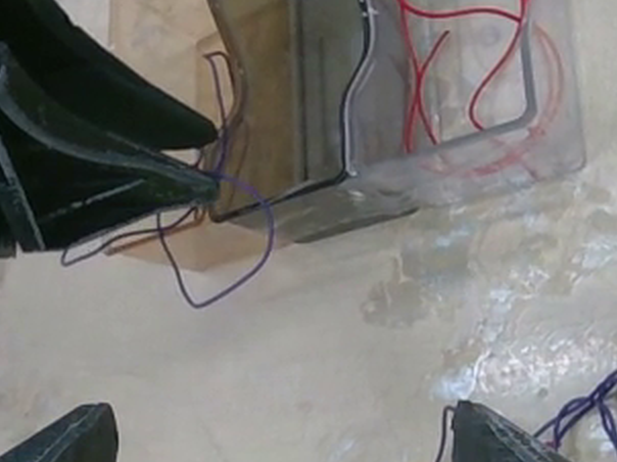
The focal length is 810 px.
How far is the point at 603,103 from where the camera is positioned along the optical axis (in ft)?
1.130

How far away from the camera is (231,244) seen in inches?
17.48

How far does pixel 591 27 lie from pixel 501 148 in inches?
3.26

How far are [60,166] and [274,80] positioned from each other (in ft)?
0.559

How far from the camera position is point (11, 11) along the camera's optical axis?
11.66 inches

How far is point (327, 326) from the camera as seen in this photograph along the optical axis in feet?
1.328

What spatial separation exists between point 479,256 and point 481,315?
0.089 ft

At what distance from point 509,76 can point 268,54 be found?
135 mm

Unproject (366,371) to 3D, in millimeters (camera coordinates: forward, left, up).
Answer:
(383, -28, -67)

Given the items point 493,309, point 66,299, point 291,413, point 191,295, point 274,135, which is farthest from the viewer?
point 66,299

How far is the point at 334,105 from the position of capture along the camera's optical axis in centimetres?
43.7

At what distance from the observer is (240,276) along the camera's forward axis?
45.1 centimetres

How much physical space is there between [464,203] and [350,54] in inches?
4.48

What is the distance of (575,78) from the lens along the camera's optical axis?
0.354 metres

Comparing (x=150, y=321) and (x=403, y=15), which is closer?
(x=403, y=15)

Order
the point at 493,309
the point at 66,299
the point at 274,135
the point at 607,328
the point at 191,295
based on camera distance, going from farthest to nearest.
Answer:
the point at 66,299
the point at 191,295
the point at 274,135
the point at 493,309
the point at 607,328

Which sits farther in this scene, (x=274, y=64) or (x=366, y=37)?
(x=274, y=64)

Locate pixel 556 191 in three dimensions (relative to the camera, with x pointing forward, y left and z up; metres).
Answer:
(0.347, -0.105, 0.016)

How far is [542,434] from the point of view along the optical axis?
322mm

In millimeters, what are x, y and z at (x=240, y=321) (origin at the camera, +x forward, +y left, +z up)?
(443, 38, -51)

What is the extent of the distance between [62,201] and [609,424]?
227mm

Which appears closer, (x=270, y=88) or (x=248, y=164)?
(x=248, y=164)

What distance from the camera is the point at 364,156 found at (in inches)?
13.56
